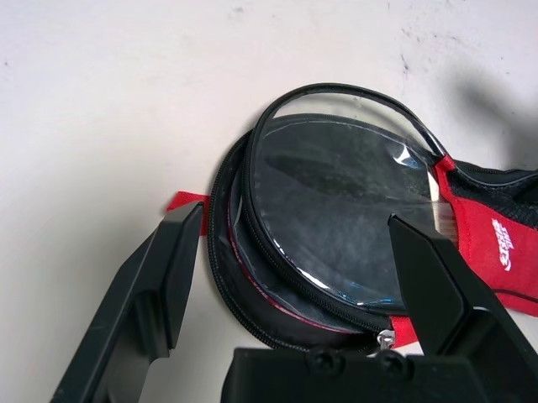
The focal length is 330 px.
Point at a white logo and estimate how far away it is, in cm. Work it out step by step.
Position in the image: (505, 243)
Edge pixels: (500, 223), (509, 269)
Apparent size = sqrt((509 - 500)^2 + (269 - 223)^2) = 47 px
True size: about 3.6 cm
Depth = focal length * true size / apparent size = 330 * 3.6 / 47 = 25.3 cm
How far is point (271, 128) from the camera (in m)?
0.236
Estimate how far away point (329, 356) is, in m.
0.060
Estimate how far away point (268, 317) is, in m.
0.198
